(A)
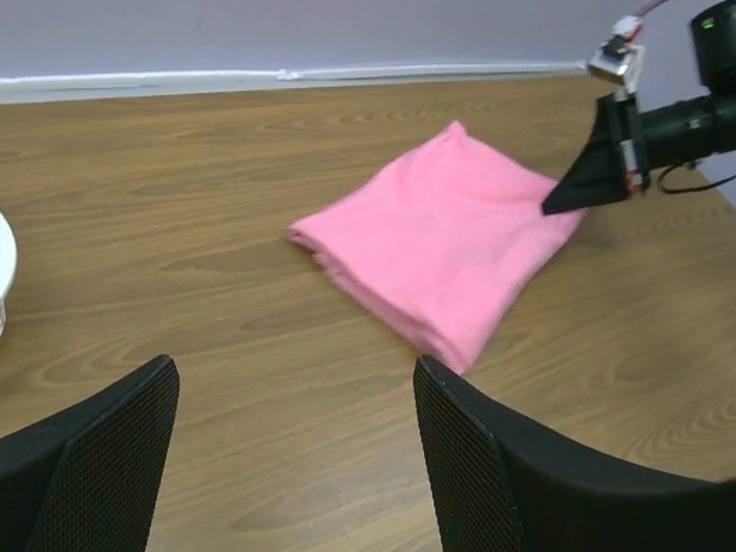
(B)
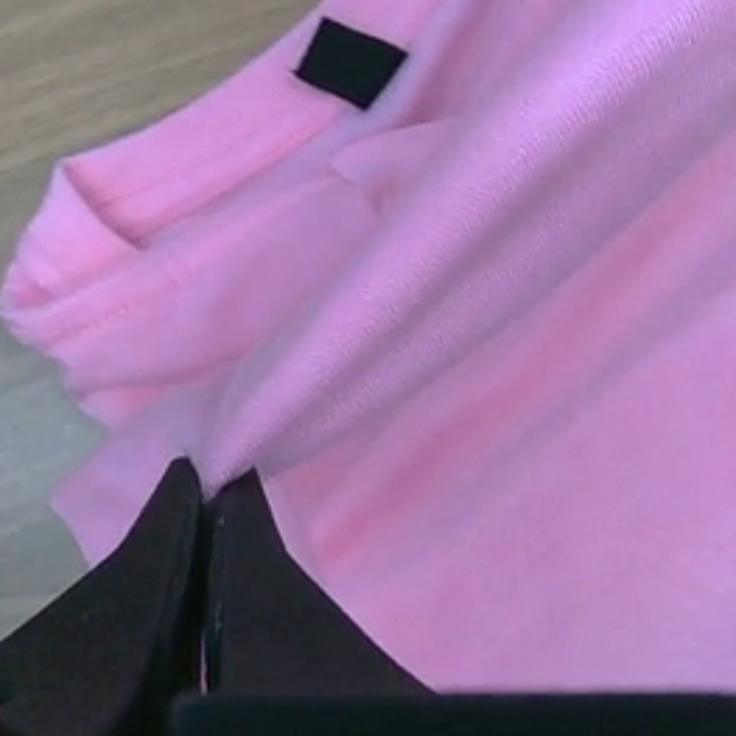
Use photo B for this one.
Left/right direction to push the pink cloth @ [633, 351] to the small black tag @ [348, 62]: left.
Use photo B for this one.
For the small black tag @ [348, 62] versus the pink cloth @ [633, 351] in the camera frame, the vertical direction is up.
